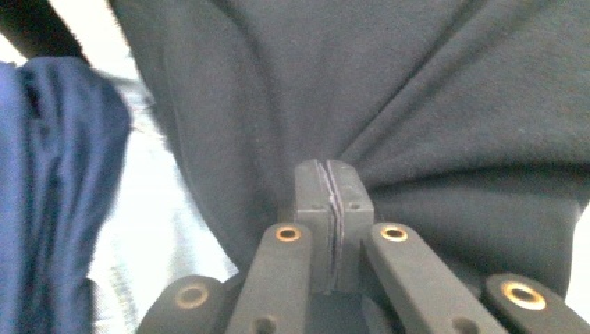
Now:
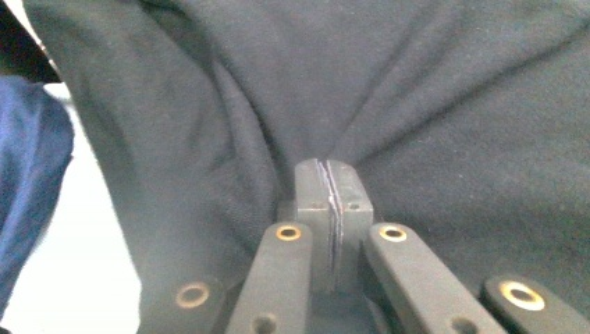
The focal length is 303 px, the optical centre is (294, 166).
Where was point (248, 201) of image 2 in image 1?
[322, 149]
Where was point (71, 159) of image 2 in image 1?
[130, 130]
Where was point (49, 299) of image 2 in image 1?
[126, 255]
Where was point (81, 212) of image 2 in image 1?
[146, 177]
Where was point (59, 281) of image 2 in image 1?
[132, 239]
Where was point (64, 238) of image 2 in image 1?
[133, 200]
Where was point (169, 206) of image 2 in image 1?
[245, 157]
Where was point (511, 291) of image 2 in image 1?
on the gripper
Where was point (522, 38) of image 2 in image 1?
out of view
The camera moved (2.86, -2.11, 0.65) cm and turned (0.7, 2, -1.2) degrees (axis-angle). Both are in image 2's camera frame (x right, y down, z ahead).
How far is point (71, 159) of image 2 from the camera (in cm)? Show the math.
In image 1: (130, 130)
Lens distortion: small
With the camera's turn undone = (130, 130) rotated by (-0.7, -2, 1.2) degrees = (117, 129)
Parallax in x = 117 - 71 = 46 px
Pixels from centre = 117 - 294 = -177 px
Depth = (focal length × move right - pixels from centre × move ahead) / parallax = (303 × 2.86 - (-177) × 0.65) / 46 = (866.58 - (-115.05)) / 46 = 981.63 / 46 = 21.3 cm
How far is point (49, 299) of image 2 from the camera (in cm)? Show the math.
In image 1: (126, 255)
Lens distortion: small
With the camera's turn undone = (126, 255) rotated by (-0.7, -2, 1.2) degrees = (109, 257)
Parallax in x = 109 - 49 = 60 px
Pixels from centre = 109 - 294 = -185 px
Depth = (focal length × move right - pixels from centre × move ahead) / parallax = (303 × 2.86 - (-185) × 0.65) / 60 = (866.58 - (-120.25)) / 60 = 986.83 / 60 = 16.4 cm
